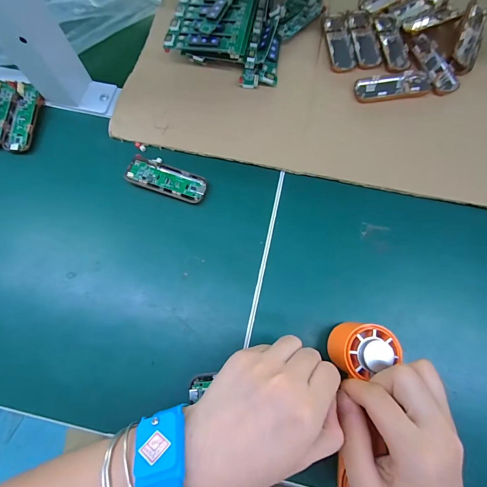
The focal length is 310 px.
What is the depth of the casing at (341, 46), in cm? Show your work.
Edge pixels: (333, 14), (345, 72)
Real span ≈ 7.0 cm
Apparent span = √((345 − 333)² + (72 − 14)²) = 59 px
Depth = focal length × real span ÷ apparent span = 310 × 7.0 ÷ 59 = 36.8 cm
